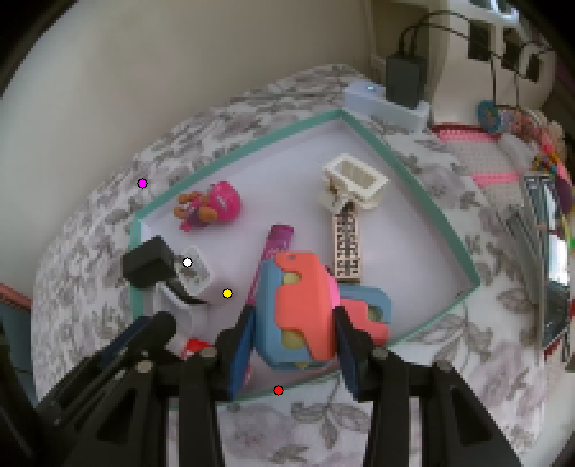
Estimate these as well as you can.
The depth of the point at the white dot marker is 0.16 m.
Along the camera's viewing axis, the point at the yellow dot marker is 0.17 m out.
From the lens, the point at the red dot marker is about 0.13 m away.
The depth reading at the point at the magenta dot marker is 0.31 m.
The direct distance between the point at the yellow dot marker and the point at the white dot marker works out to 0.04 m.
